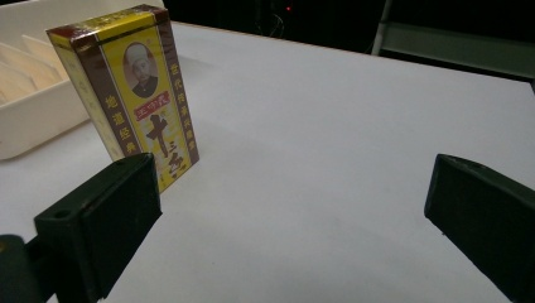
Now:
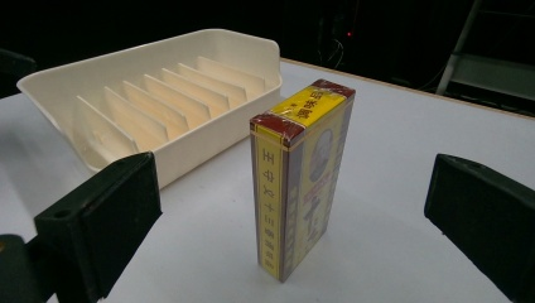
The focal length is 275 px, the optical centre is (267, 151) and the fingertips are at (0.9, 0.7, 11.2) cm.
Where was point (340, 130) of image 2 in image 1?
[161, 49]
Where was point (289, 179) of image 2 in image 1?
[96, 85]
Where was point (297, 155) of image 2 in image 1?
[95, 60]
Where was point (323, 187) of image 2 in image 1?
[165, 108]
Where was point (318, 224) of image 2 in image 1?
[179, 149]
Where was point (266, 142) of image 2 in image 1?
[63, 49]
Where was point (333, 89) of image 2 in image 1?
[144, 9]
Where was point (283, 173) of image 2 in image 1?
[86, 78]
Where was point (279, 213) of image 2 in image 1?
[108, 125]
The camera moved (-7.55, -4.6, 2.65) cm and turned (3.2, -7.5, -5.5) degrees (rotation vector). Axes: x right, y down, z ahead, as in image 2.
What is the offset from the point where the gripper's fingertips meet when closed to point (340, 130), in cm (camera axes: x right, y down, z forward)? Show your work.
In image 1: (161, 49)
Lens distortion: small
Corrected for the turn = (161, 49) rotated by (-3.2, 7.5, 5.5) degrees = (211, 62)
Shift in x = 211 − 340 = -129 px
Pixels from centre = 211 − 267 = -56 px
Depth = (focal length × move right − pixels from centre × move ahead) / shift = (275 × (-7.55) − (-56) × 2.65) / (-129) = (-2076.25 − (-148.4)) / (-129) = -1927.85 / (-129) = 14.9 cm
Right of the camera = (x − centre x) × depth / focal length = (340 − 267) × 14.9 / 275 = 4.0 cm
Down from the camera = (y − centre y) × depth / focal length = (130 − 151) × 14.9 / 275 = -1.1 cm
Offset = (right, down, depth) − fingertips = (4.0, -1.1, 14.9) − (0.9, 0.7, 11.2) = (3.1, -1.8, 3.7) cm
Would the fingertips close on that exact spot? no
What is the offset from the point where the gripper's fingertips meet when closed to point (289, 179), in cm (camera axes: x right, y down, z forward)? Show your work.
In image 1: (96, 85)
Lens distortion: small
Corrected for the turn = (96, 85) rotated by (-3.2, 7.5, 5.5) degrees = (150, 92)
Shift in x = 150 − 289 = -139 px
Pixels from centre = 150 − 267 = -117 px
Depth = (focal length × move right − pixels from centre × move ahead) / shift = (275 × (-7.55) − (-117) × 2.65) / (-139) = (-2076.25 − (-310.05)) / (-139) = -1766.2 / (-139) = 12.7 cm
Right of the camera = (x − centre x) × depth / focal length = (289 − 267) × 12.7 / 275 = 1.0 cm
Down from the camera = (y − centre y) × depth / focal length = (179 − 151) × 12.7 / 275 = 1.3 cm
Offset = (right, down, depth) − fingertips = (1.0, 1.3, 12.7) − (0.9, 0.7, 11.2) = (0.1, 0.6, 1.5) cm
Would the fingertips close on that exact spot? maybe
